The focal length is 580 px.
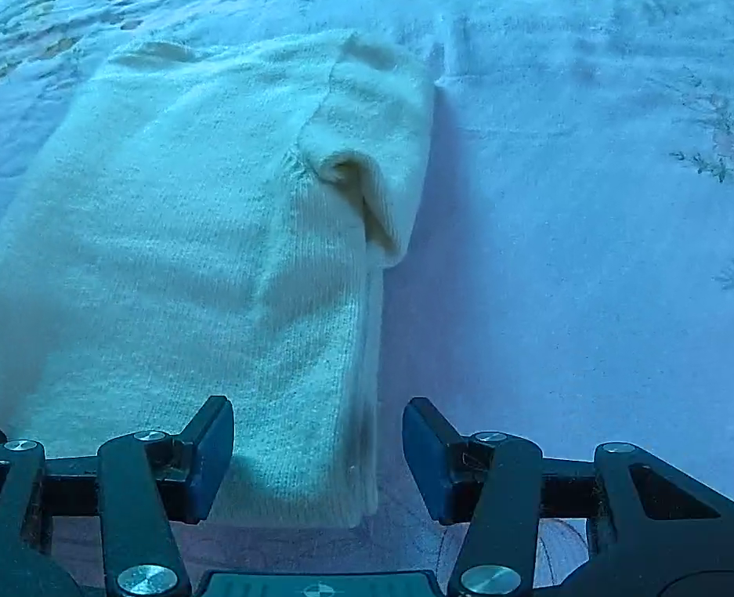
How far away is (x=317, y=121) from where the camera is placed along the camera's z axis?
0.737 ft

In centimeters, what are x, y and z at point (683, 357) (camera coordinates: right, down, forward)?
(11.8, 2.3, 19.5)

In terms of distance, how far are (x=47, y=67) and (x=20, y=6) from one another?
272mm

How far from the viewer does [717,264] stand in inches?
8.81

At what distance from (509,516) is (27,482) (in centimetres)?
6.7

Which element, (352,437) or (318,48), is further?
(318,48)

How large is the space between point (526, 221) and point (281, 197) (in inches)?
4.32

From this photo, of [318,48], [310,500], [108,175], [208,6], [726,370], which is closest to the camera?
[310,500]

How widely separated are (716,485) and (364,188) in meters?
0.157

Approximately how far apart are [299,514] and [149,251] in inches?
4.19

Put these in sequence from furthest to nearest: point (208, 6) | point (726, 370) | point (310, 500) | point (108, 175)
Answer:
point (208, 6)
point (108, 175)
point (726, 370)
point (310, 500)

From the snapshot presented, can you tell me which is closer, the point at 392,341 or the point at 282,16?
the point at 392,341

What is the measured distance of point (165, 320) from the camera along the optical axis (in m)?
0.180

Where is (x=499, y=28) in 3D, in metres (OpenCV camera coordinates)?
(0.095, -0.186, 0.370)

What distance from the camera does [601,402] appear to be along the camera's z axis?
0.615 ft

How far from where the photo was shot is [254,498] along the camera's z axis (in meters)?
0.141

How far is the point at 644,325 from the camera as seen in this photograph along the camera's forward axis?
0.206 m

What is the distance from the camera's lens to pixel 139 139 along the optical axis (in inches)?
9.34

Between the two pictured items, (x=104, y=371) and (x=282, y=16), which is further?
(x=282, y=16)

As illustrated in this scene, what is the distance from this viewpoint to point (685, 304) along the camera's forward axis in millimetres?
211

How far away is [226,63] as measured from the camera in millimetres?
328

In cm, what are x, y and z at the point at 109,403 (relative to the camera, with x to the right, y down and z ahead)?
(-7.8, 3.3, 16.4)

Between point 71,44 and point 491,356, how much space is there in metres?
0.461
